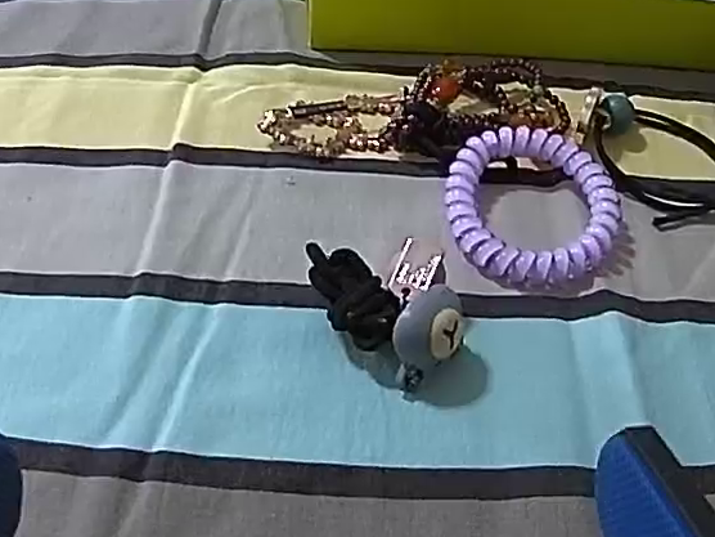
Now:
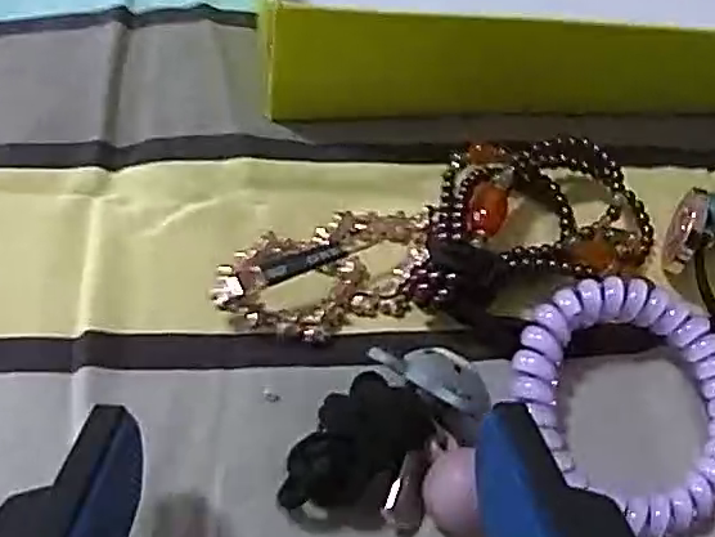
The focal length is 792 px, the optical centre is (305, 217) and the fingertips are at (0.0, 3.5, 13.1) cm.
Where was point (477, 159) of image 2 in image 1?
[445, 66]
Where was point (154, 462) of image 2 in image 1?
[210, 211]
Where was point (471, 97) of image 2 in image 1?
[455, 42]
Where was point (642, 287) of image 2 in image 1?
[543, 132]
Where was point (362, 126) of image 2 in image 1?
[375, 55]
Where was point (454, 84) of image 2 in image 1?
[444, 31]
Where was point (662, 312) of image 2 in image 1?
[557, 147]
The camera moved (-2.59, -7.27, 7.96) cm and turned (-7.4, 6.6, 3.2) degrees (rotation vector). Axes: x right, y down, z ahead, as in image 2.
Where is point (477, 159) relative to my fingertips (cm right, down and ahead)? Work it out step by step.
Match in image 1: (445, 66)
Lens distortion: small
With the camera's turn undone = (445, 66) rotated by (7.4, -6.6, -3.2) degrees = (344, -46)
Disparity in y = -46 - 159 = -205 px
Pixels from centre = -46 - 217 = -263 px
Depth = (focal length · move down - pixels from centre · move ahead) / disparity = (792 · (-7.27) - (-263) · 7.96) / (-205) = (-5757.84 - (-2093.48)) / (-205) = -3664.36 / (-205) = 17.9 cm
Right of the camera = (x - centre x) · depth / focal length = (477 - 305) · 17.9 / 792 = 3.9 cm
Down from the camera = (y - centre y) · depth / focal length = (159 - 217) · 17.9 / 792 = -1.3 cm
From the fingertips = (right, down, depth) - fingertips = (3.9, -1.3, 17.9) - (0.0, 3.5, 13.1) = (3.9, -4.8, 4.8) cm
Is that point where the fingertips would close? no
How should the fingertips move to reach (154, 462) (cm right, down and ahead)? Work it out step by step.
Match in image 1: (210, 211)
Lens distortion: small
With the camera's turn undone = (210, 211) rotated by (7.4, -6.6, -3.2) degrees = (111, 115)
Disparity in y = 115 - 462 = -347 px
Pixels from centre = 115 - 217 = -102 px
Depth = (focal length · move down - pixels from centre · move ahead) / disparity = (792 · (-7.27) - (-102) · 7.96) / (-347) = (-5757.84 - (-811.92)) / (-347) = -4945.92 / (-347) = 14.3 cm
Right of the camera ≈ -2.8 cm
Down from the camera ≈ 4.6 cm
From the fingertips = (right, down, depth) - fingertips = (-2.8, 4.6, 14.3) - (0.0, 3.5, 13.1) = (-2.8, 1.1, 1.2) cm
Is that point where the fingertips would close? maybe
